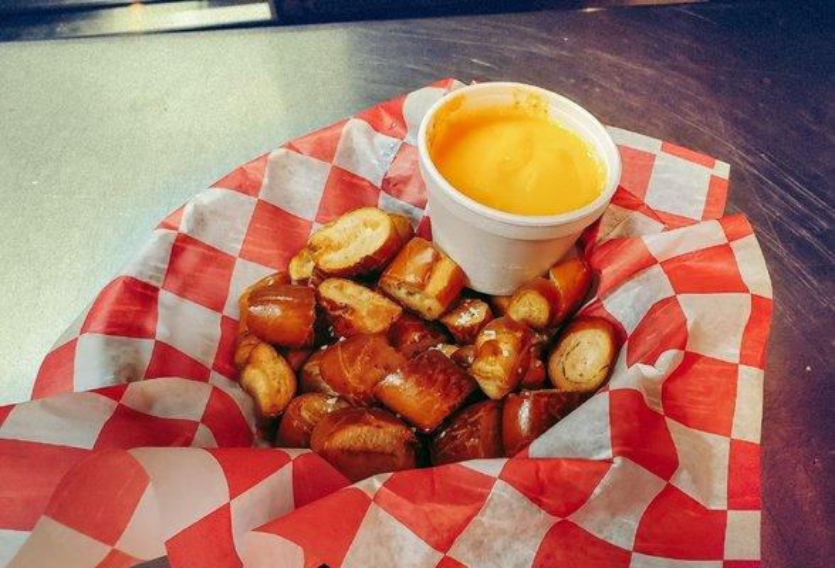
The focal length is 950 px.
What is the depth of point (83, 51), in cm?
47.0
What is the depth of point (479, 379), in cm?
33.1
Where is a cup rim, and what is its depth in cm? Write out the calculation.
Location: (516, 217)
Endpoints: (418, 139), (619, 179)
Size in pixels = √((619 - 418)² + (179 - 139)²) = 205 px
Actual size ≈ 7.2 cm
Depth = focal length × actual size / size in pixels = 950 × 7.2 / 205 = 33.4 cm
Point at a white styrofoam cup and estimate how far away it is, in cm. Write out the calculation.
Location: (497, 230)
Endpoints: (472, 287), (557, 94)
Size in pixels = √((557 - 472)² + (287 - 94)²) = 211 px
Actual size ≈ 7.5 cm
Depth = focal length × actual size / size in pixels = 950 × 7.5 / 211 = 33.8 cm
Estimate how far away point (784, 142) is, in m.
0.45
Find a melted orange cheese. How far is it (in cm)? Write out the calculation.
Location: (514, 159)
Endpoints: (430, 134), (602, 185)
Size in pixels = √((602 - 430)² + (185 - 134)²) = 179 px
Actual size ≈ 6.6 cm
Depth = focal length × actual size / size in pixels = 950 × 6.6 / 179 = 35.0 cm
